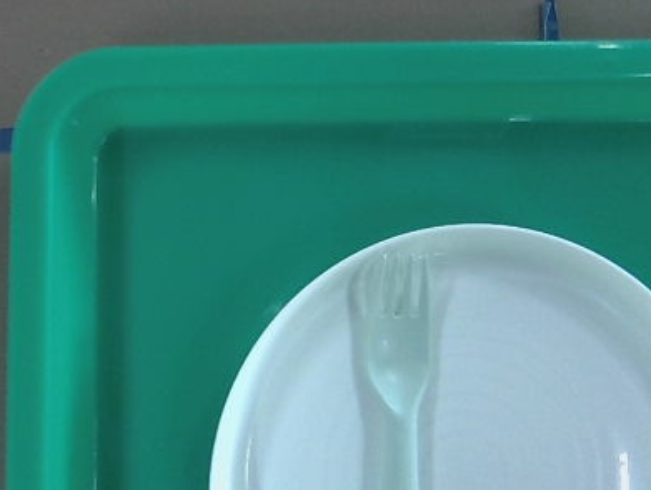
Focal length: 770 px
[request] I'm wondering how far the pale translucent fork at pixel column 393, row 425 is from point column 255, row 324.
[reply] 2.4 in.
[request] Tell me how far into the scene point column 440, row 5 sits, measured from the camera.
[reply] 11.9 in.
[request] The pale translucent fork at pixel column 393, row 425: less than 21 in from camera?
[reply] Yes.
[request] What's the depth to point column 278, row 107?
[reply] 11.1 in.
